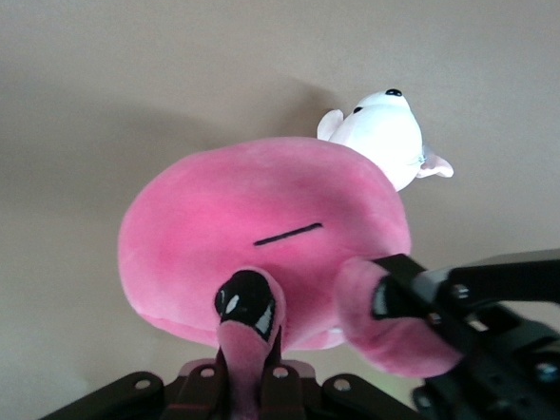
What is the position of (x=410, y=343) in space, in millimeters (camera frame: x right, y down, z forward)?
(56, 57, 156)

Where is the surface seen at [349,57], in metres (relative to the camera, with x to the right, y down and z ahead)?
(0.090, -0.199, 0.485)

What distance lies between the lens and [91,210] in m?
0.502

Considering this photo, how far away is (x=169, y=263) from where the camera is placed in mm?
181

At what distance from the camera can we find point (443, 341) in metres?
0.154

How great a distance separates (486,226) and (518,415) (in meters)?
0.553

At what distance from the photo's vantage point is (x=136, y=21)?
43.2 centimetres

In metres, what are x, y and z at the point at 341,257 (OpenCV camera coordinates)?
(0.030, 0.023, 0.178)

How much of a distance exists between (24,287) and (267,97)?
17.47 inches

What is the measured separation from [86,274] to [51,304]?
0.251ft

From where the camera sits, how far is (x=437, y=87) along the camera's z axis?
0.517 meters

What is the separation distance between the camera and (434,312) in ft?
0.508

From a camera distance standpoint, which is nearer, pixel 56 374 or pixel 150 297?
pixel 150 297

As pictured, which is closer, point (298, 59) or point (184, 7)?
point (184, 7)

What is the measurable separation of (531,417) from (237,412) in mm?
101

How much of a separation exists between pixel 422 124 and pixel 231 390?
0.500 m

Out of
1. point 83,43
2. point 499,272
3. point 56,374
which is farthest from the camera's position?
point 56,374

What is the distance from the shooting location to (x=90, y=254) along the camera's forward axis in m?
0.524

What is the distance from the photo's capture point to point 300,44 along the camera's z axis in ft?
1.542

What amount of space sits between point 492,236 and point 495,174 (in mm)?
110

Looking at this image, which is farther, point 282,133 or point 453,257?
point 453,257

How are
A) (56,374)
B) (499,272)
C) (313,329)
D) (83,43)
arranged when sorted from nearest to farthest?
(499,272), (313,329), (83,43), (56,374)

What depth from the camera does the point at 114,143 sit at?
1.564ft
